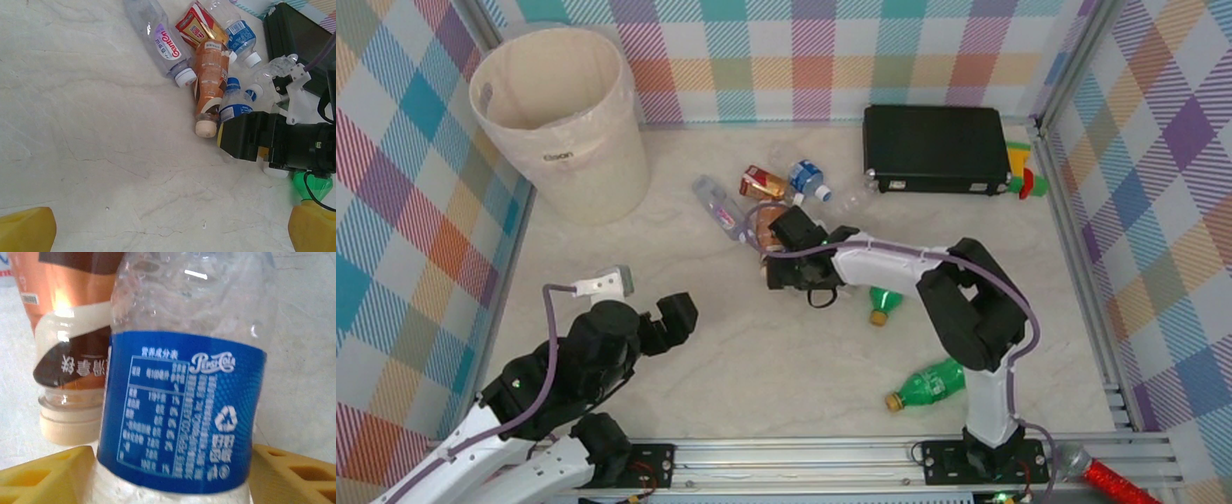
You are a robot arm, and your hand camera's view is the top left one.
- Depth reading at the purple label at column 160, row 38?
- 14 in
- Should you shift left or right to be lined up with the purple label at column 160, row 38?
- left
